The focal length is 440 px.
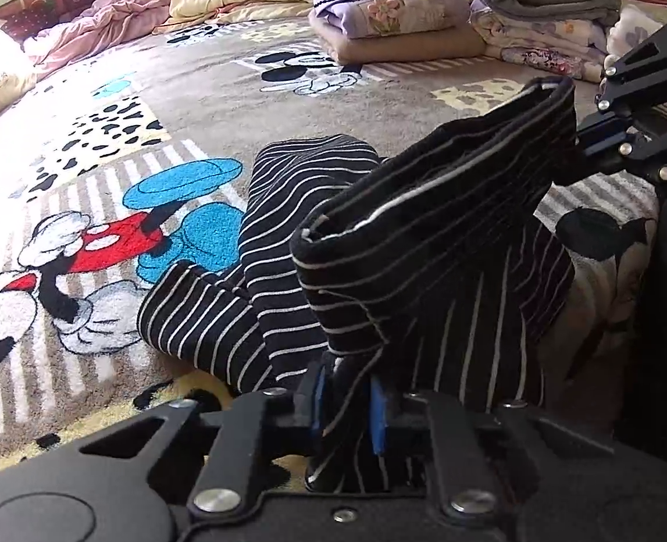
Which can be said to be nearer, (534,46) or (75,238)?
(75,238)

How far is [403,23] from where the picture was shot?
1.805ft

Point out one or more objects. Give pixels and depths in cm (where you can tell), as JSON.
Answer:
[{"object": "black striped garment", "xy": [420, 224]}, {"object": "bed", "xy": [205, 90], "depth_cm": 58.1}]

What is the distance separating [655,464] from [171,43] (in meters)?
1.170

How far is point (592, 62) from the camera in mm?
498

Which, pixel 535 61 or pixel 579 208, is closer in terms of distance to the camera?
pixel 579 208

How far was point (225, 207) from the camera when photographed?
0.346m

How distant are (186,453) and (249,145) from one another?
390 millimetres

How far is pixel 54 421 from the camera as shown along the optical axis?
8.21 inches

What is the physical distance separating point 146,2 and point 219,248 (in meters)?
1.323

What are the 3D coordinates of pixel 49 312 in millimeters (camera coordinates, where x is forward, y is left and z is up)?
(273, 213, -31)

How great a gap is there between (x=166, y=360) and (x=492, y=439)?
206 mm

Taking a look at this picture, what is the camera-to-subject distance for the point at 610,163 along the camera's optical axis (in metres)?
0.192

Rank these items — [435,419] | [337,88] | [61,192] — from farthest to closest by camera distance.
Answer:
[337,88] > [61,192] > [435,419]

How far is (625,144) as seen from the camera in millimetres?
186

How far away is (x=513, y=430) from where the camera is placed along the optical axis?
0.257 ft

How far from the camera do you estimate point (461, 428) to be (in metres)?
0.083

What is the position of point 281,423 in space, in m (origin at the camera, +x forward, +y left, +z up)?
(0.090, 0.011, -0.033)
